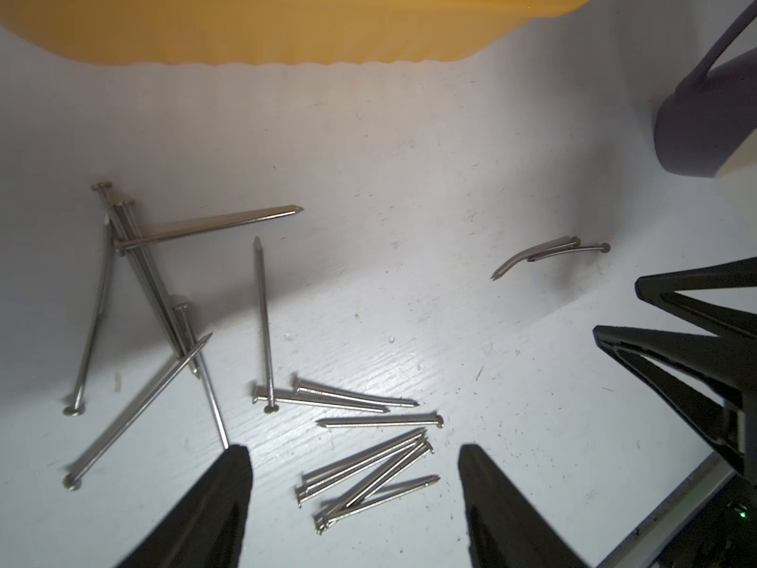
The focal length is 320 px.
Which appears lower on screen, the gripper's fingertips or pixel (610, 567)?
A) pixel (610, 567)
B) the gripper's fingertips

A)

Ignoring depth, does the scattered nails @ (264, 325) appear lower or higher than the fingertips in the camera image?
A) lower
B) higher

B)

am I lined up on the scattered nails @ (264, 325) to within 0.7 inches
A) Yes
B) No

B)

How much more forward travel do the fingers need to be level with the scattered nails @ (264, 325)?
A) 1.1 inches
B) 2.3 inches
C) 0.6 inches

B)

